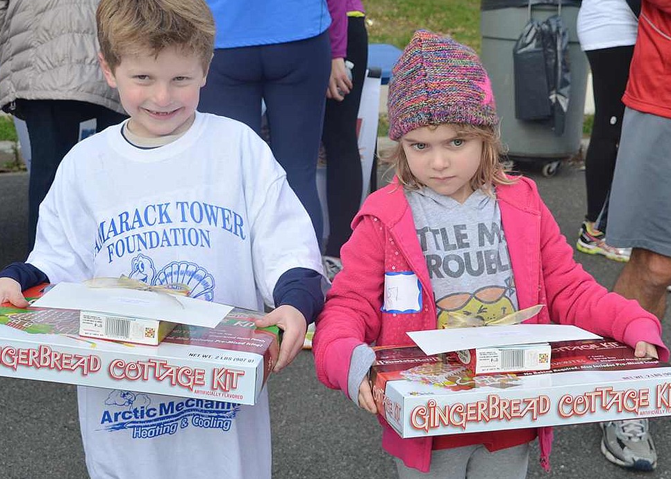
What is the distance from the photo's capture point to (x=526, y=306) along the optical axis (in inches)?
77.5

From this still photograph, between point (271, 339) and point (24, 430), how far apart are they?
1.89 metres

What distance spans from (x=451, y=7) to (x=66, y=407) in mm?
8430

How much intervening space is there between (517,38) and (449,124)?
15.3ft

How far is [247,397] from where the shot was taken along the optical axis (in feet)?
5.06

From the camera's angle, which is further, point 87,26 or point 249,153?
point 87,26

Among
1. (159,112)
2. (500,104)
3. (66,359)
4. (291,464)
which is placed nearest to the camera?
(66,359)

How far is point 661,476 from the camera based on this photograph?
9.75 ft

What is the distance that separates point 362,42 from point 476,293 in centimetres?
249

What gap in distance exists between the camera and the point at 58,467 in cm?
298

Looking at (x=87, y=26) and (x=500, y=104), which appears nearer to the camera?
(x=87, y=26)

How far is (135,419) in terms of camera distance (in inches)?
75.8

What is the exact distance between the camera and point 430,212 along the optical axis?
78.5 inches

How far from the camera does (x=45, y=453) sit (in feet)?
10.0

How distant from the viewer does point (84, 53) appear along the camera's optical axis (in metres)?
3.30

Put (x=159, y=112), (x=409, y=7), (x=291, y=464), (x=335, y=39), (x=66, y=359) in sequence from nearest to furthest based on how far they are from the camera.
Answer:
1. (x=66, y=359)
2. (x=159, y=112)
3. (x=291, y=464)
4. (x=335, y=39)
5. (x=409, y=7)

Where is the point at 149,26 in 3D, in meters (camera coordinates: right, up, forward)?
(-0.37, 0.42, 1.81)

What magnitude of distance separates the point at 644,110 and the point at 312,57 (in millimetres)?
1142

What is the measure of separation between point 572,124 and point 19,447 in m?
4.55

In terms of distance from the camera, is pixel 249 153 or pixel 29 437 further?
pixel 29 437

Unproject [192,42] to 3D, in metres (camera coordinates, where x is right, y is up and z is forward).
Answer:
(-0.29, 0.40, 1.86)

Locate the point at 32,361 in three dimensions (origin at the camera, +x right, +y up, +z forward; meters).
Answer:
(-0.52, -0.21, 1.59)

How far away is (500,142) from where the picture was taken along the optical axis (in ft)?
6.83
